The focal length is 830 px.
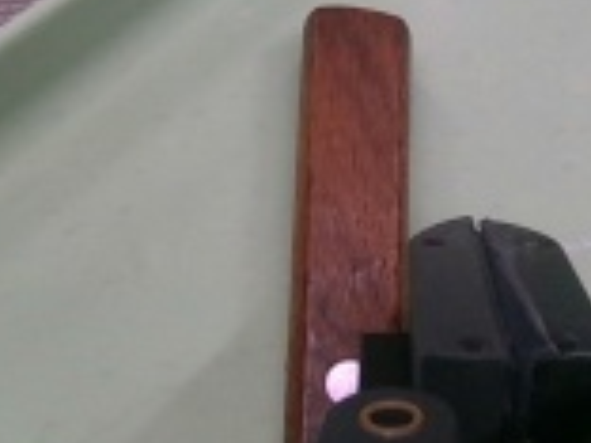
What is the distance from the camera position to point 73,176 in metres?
0.122

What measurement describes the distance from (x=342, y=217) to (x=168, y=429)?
34 mm

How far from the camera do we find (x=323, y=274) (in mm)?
99

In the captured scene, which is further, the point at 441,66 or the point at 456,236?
the point at 441,66

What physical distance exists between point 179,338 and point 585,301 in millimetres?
53

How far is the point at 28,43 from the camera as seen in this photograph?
0.122 meters

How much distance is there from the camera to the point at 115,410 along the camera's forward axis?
10.4 cm

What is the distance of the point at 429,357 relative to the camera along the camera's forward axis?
0.075m

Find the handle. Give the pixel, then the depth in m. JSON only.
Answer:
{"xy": [350, 168], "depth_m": 0.106}

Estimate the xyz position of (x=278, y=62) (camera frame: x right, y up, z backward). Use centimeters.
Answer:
(-0.2, 2.5, -13.6)

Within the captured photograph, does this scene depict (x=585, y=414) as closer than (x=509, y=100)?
Yes

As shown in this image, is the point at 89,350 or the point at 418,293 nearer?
the point at 418,293

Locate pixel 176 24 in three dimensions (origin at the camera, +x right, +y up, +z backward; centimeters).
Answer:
(-1.9, 3.1, -13.7)

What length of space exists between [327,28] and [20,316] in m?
0.057

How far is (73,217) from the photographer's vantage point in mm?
118

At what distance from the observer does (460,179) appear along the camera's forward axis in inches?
4.98

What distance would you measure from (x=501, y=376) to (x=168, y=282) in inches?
2.15

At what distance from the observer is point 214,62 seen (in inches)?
5.30
